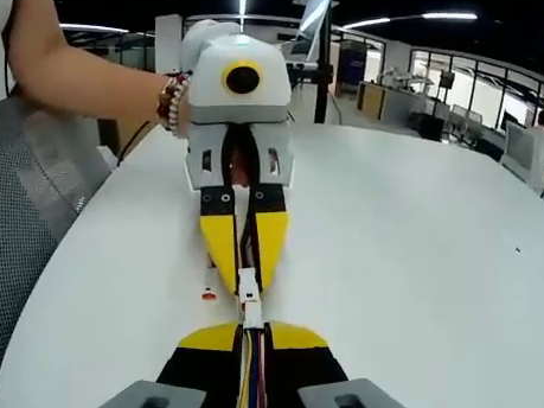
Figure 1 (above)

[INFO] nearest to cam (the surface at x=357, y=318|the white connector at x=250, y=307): The white connector at x=250, y=307
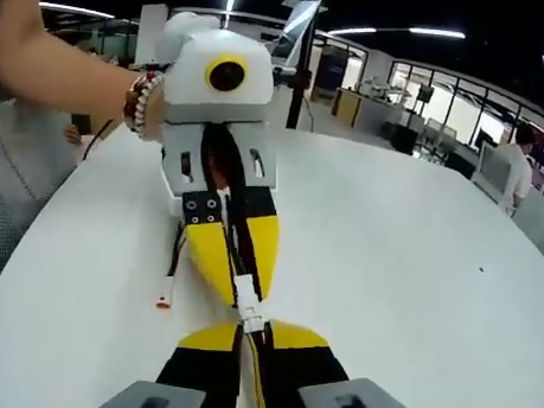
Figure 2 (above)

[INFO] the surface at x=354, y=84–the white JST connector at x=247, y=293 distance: 6715 millimeters
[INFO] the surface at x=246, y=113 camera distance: 175 millimeters
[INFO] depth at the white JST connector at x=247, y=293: 129 millimeters
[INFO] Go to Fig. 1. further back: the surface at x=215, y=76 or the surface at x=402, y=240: The surface at x=402, y=240
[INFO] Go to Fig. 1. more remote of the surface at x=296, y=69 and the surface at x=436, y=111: The surface at x=436, y=111
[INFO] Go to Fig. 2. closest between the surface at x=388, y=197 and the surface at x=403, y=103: The surface at x=388, y=197
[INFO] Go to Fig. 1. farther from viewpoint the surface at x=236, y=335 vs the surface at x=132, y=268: The surface at x=132, y=268
